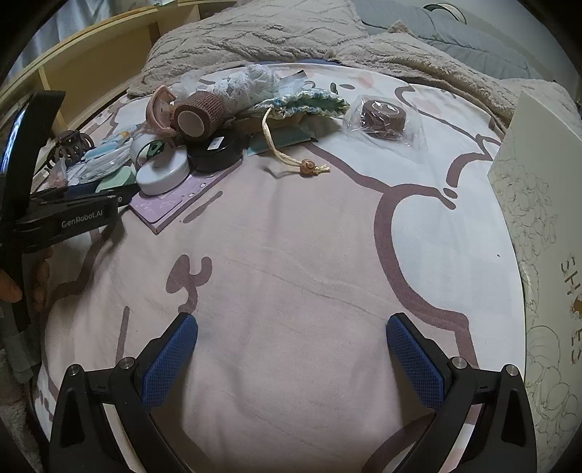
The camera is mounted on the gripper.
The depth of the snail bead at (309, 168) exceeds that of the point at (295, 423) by 8 cm.
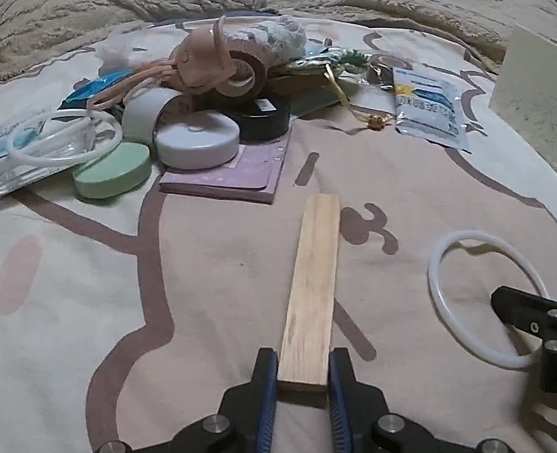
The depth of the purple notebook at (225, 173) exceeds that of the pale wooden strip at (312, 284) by 6 cm.
